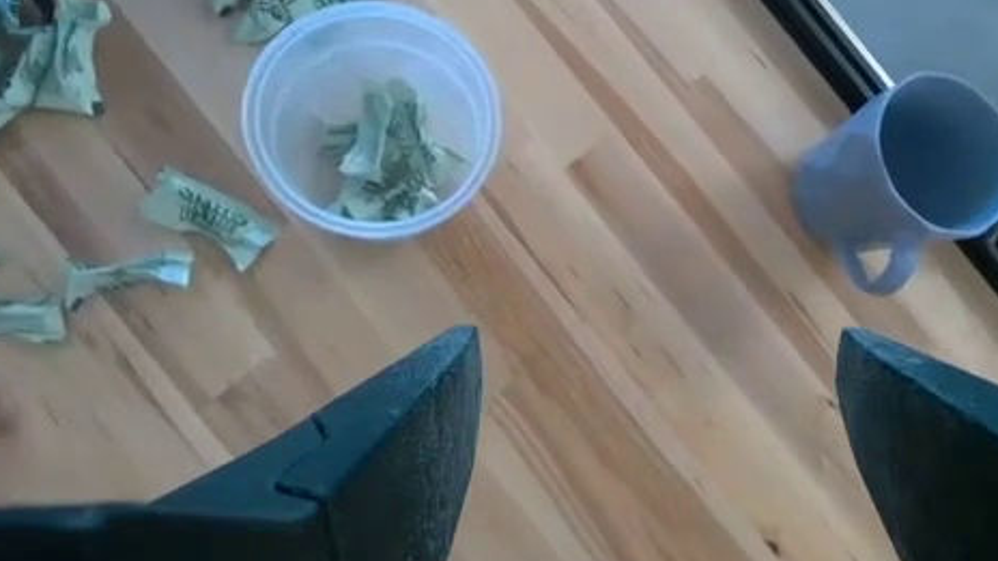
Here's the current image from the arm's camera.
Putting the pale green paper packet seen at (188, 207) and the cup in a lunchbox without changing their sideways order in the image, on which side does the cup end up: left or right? Right
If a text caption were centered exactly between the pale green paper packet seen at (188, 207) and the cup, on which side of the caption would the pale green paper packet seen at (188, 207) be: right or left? Left
